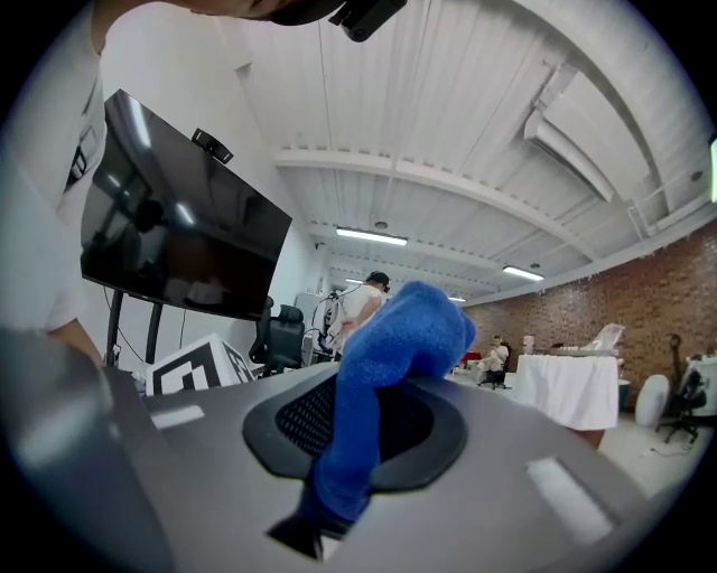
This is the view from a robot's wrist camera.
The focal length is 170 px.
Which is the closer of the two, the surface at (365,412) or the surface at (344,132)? The surface at (365,412).
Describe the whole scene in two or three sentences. A fisheye view shows a grey surface up close, with a bunched blue cloth lying over a black mesh-like piece. Behind it is a large room with a big dark screen on a stand, office chairs, a table draped in white and a brick wall. A few people are in the room, including one close to the camera at the left edge.
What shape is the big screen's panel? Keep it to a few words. A flat rectangle
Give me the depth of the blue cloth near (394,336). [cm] Approximately 7 centimeters.
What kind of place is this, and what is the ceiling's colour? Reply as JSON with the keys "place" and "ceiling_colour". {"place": "indoor workspace", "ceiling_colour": "white"}
